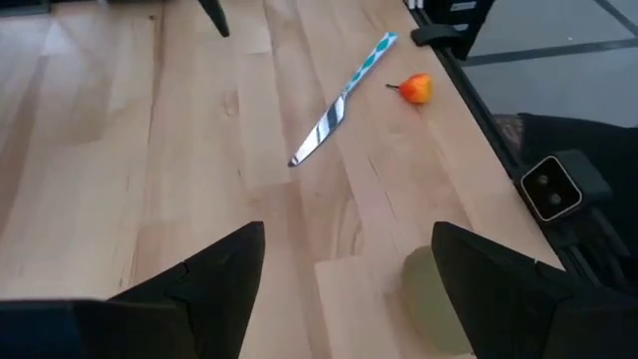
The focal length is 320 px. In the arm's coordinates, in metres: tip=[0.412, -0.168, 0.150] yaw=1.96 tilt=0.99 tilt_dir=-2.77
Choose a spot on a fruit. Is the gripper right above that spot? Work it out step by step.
Fruit: pixel (415, 89)
Going straight down, the gripper lands at: (333, 334)
Offset right in the image ~ 0.089 m
Offset up in the image ~ 0.227 m
Image right, in the arm's axes = (cos(yaw), sin(yaw)) = (cos(1.96), sin(1.96)) = (-0.379, 0.925)
Image up, in the arm's axes = (-sin(yaw), cos(yaw)) = (-0.925, -0.379)
Move = offset right * image right + offset up * image up = 0.089 * (-0.379, 0.925) + 0.227 * (-0.925, -0.379) = (-0.244, -0.004) m
Goal = tip + move = (0.412, -0.168) + (-0.244, -0.004) = (0.168, -0.172) m
Distance to move = sqrt((-0.244)**2 + (-0.004)**2) = 0.244 m
Lined up (within 0.02 m)? 0.244 >= 0.02, so no
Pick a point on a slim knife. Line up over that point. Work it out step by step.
Slim knife: pixel (333, 118)
Going straight down, the gripper lands at: (333, 334)
Offset right in the image ~ 0.004 m
Offset up in the image ~ 0.205 m
Image right, in the arm's axes = (cos(yaw), sin(yaw)) = (cos(1.96), sin(1.96)) = (-0.379, 0.925)
Image up, in the arm's axes = (-sin(yaw), cos(yaw)) = (-0.925, -0.379)
Move = offset right * image right + offset up * image up = 0.004 * (-0.379, 0.925) + 0.205 * (-0.925, -0.379) = (-0.191, -0.074) m
Goal = tip + move = (0.412, -0.168) + (-0.191, -0.074) = (0.221, -0.242) m
Distance to move = sqrt((-0.191)**2 + (-0.074)**2) = 0.205 m
Lined up to begin with (within 0.02 m)? 0.205 >= 0.02, so no
